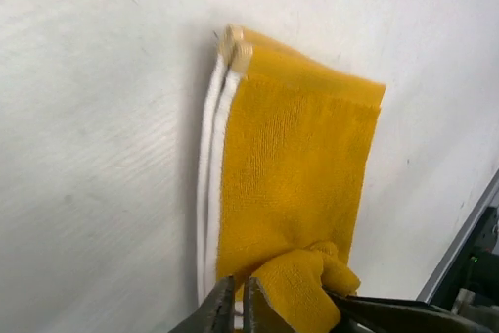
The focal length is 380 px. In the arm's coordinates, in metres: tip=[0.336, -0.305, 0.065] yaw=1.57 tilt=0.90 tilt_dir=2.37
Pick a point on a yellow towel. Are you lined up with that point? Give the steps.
Yellow towel: at (301, 118)
Where the gripper would land if lowered straight down: (170, 246)
Gap right in the image ≈ 0.072 m
Gap up in the image ≈ 0.061 m
Image right, in the arm's axes = (cos(yaw), sin(yaw)) = (cos(1.57), sin(1.57)) = (0.001, 1.000)
Image up, in the arm's axes = (-sin(yaw), cos(yaw)) = (-1.000, 0.001)
Move = gap right × image right + gap up × image up = 0.072 × (0.001, 1.000) + 0.061 × (-1.000, 0.001) = (-0.061, 0.072) m
New position = tip + move = (0.336, -0.305) + (-0.061, 0.072) = (0.275, -0.233) m
Length of the move = √((-0.061)² + 0.072²) = 0.094 m
Lined up (within 0.02 m)? 0.094 ≥ 0.02, so no
